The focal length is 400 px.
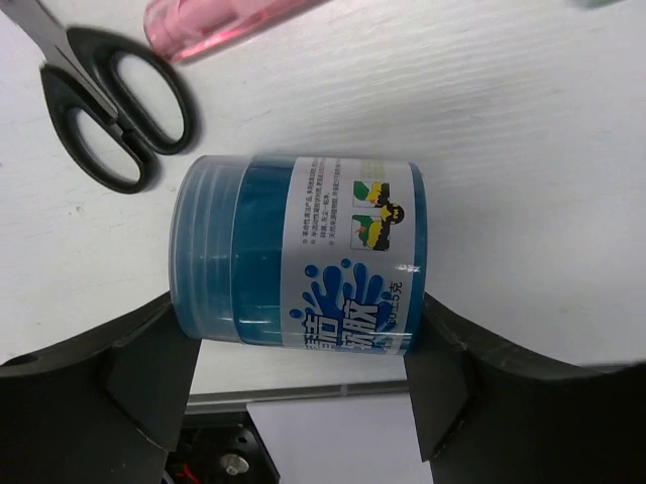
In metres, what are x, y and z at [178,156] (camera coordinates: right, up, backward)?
(-0.061, 0.040, -0.176)

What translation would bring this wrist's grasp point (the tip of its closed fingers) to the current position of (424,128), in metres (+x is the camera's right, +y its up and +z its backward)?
(0.048, 0.063, -0.006)

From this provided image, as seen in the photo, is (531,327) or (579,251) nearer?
(579,251)

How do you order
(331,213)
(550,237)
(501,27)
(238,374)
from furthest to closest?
(238,374), (550,237), (501,27), (331,213)

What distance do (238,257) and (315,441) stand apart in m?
0.192

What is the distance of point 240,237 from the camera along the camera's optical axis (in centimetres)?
10.7

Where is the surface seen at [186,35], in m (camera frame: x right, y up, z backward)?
(-0.047, 0.077, -0.144)

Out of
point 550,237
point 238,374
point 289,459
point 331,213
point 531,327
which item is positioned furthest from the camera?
point 289,459

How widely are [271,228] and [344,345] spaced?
0.131ft

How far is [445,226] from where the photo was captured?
17.3cm

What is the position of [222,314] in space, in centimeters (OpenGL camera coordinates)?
(-2.6, -1.9, -11.3)

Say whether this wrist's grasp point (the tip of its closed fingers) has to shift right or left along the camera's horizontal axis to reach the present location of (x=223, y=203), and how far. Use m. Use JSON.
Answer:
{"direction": "left", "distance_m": 0.020}

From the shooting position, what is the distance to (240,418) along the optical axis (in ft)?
0.838

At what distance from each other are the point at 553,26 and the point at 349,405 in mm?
205

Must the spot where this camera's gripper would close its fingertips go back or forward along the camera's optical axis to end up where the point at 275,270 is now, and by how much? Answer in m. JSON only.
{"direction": "back", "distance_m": 0.044}

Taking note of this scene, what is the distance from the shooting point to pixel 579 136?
0.485ft

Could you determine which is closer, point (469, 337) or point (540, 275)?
point (469, 337)

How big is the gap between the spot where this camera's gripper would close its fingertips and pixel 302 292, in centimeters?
4.4

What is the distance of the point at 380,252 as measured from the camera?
102 millimetres

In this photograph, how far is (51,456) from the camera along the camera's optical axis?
6.6 cm

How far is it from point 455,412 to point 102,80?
0.560ft

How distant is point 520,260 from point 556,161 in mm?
45

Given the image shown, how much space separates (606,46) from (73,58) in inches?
7.81

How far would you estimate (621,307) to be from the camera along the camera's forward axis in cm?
17.9

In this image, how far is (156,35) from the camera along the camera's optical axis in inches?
5.72

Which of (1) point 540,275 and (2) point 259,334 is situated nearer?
(2) point 259,334

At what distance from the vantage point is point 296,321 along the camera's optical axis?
11.0 centimetres
